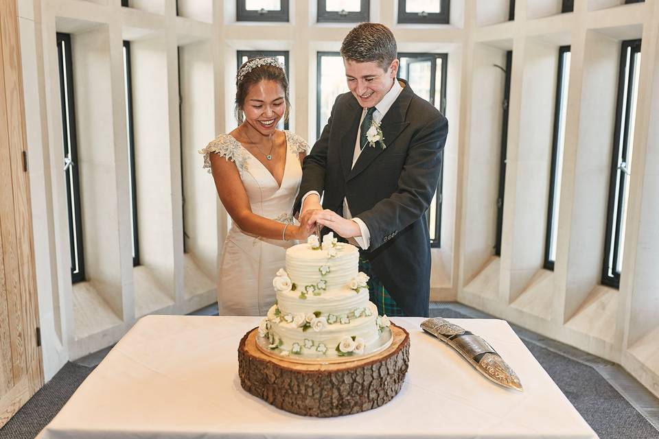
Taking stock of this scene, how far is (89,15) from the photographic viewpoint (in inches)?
148

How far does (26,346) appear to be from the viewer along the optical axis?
3.35 meters

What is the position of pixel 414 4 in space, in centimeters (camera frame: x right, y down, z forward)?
(72, -181, 518)

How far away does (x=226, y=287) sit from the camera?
2766 millimetres

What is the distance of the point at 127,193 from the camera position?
4.16 metres

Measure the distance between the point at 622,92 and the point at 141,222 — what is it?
11.9ft

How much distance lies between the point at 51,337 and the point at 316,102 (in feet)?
9.13

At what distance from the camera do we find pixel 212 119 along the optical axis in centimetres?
482

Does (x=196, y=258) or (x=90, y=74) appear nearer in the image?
(x=90, y=74)

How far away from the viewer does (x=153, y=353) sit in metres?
1.97

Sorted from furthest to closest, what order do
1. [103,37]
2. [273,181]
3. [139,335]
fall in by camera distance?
1. [103,37]
2. [273,181]
3. [139,335]

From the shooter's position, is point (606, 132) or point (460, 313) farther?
point (460, 313)

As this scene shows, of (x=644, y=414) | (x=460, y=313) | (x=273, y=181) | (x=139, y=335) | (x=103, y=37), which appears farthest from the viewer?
(x=460, y=313)

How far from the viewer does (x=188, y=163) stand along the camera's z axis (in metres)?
5.11

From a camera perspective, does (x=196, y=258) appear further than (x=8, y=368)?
Yes

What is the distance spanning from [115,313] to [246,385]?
9.50 ft

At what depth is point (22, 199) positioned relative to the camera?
3250 mm

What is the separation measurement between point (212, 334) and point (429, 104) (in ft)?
3.89

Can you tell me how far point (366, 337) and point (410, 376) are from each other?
9.1 inches

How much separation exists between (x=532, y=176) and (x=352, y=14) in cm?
198

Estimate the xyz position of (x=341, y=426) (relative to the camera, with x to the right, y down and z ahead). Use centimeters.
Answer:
(3, 52, 154)

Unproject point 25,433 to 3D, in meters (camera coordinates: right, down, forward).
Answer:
(-1.48, 1.04, 3.01)

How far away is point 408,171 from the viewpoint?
7.46 ft
